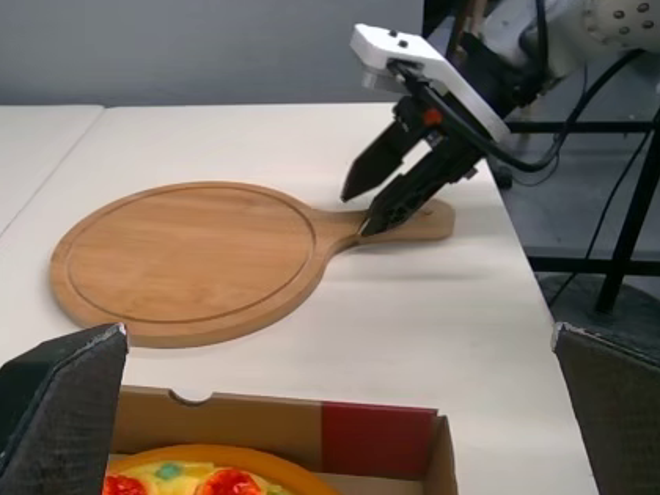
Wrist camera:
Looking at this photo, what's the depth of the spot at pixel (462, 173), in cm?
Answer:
About 41 centimeters from the camera.
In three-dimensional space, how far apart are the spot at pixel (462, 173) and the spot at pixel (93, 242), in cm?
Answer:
The distance is about 26 centimeters.
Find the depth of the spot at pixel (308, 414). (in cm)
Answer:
It's 27 centimeters away.
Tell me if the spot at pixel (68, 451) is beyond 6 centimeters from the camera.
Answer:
yes
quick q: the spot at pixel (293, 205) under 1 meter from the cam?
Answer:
yes
